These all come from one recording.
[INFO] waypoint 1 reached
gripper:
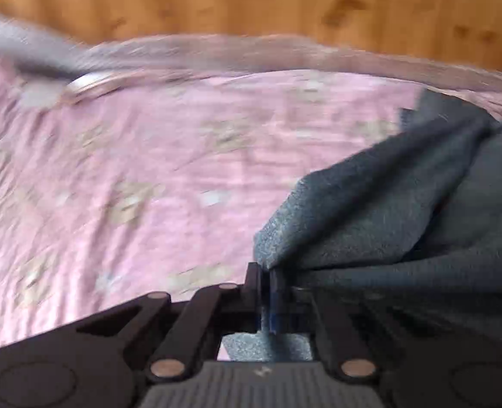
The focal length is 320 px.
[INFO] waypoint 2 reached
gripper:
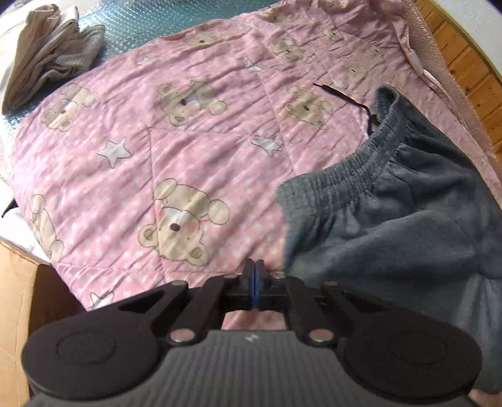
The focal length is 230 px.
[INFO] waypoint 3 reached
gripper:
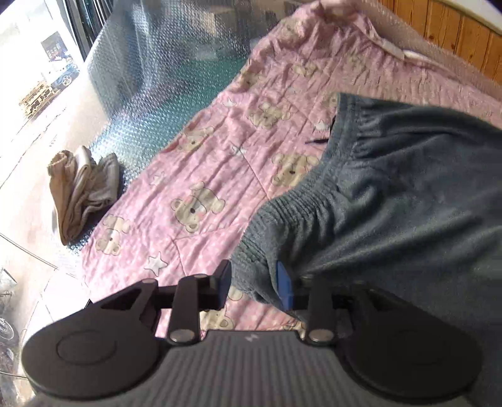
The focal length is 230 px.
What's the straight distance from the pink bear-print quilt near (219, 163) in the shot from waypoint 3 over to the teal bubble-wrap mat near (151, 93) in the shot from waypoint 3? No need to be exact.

~12 inches

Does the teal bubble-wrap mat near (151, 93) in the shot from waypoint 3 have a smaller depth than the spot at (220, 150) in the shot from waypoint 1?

no

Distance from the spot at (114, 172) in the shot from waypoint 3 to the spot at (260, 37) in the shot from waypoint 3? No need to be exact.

~18 inches

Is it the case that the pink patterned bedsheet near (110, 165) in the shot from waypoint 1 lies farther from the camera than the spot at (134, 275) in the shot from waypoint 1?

yes

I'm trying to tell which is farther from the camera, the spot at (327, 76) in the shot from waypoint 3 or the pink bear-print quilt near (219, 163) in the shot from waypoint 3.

the spot at (327, 76) in the shot from waypoint 3

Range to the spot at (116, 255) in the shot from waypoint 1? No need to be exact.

~10 inches

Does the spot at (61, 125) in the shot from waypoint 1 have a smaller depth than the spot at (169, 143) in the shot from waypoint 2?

no

